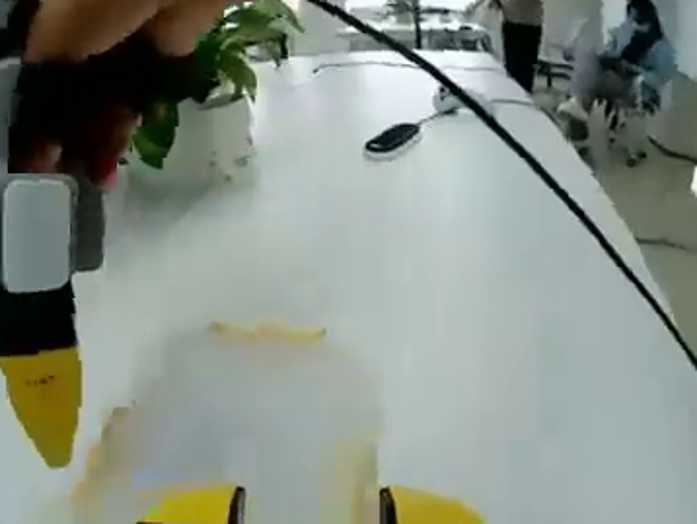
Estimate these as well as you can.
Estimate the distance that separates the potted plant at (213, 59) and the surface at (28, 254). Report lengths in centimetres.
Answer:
Straight line: 44.7 centimetres.
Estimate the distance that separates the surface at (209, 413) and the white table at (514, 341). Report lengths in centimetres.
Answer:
Straight line: 21.1 centimetres.
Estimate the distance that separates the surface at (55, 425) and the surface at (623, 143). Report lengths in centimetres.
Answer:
Straight line: 323.5 centimetres.
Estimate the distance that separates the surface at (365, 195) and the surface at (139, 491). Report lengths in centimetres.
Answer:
Straight line: 36.5 centimetres.
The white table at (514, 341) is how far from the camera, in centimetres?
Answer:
I'd say 26.5 centimetres.
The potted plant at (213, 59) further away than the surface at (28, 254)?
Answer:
Yes
